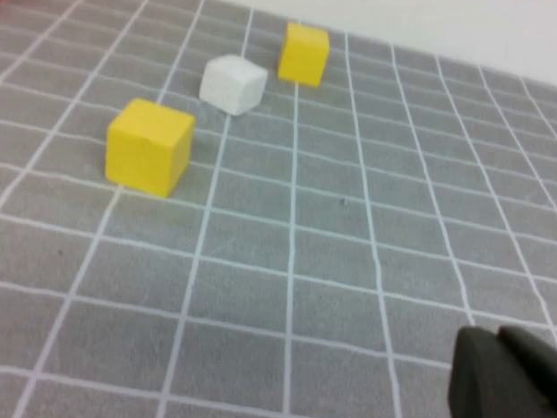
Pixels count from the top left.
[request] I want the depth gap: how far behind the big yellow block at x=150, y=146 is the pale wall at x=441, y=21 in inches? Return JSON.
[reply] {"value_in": 11.3}
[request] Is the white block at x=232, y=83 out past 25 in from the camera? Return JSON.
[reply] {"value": false}
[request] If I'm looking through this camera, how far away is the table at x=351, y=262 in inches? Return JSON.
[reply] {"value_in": 12.2}
